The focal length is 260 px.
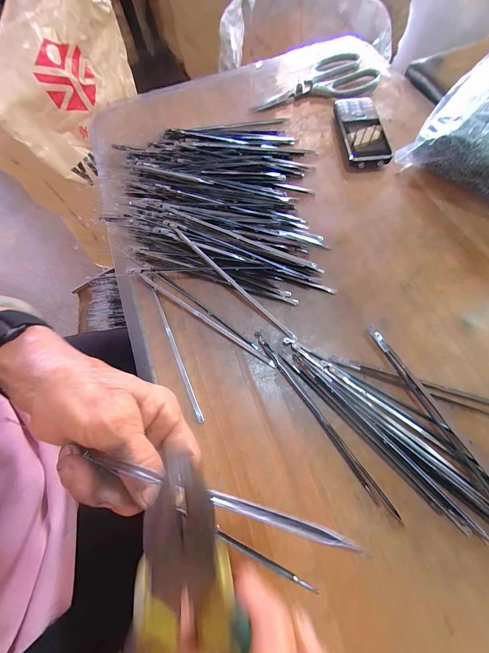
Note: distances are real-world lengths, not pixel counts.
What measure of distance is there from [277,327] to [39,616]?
0.995 ft

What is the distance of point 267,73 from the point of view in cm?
41.3

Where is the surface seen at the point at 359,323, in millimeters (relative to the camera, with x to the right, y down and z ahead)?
(115, -3, 258)

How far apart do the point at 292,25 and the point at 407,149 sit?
2.302ft

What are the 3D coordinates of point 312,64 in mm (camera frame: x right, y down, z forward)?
(106, -407, 403)

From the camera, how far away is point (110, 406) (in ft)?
0.505

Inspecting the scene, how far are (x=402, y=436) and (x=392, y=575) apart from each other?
95mm

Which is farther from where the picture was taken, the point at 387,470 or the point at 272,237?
the point at 272,237

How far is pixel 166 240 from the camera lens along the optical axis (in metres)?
0.293

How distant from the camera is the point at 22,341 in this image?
0.580 feet

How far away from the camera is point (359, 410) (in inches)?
8.72

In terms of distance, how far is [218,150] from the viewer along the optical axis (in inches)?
13.18

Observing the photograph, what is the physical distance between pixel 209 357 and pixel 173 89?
444mm

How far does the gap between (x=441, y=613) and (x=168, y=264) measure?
1.185 ft

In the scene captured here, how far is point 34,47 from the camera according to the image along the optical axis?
18.19 inches

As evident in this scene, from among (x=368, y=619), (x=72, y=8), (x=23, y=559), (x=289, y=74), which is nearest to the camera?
(x=368, y=619)

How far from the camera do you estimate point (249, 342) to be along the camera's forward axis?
25.4 centimetres

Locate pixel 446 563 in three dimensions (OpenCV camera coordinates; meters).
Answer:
(0.144, 0.168, 0.184)

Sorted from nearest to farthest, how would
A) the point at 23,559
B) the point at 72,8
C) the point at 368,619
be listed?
the point at 368,619
the point at 23,559
the point at 72,8

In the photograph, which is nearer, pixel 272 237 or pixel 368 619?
pixel 368 619

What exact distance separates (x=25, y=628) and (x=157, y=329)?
0.814 ft

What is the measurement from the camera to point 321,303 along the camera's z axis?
269 mm

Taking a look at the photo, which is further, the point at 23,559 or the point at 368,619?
the point at 23,559
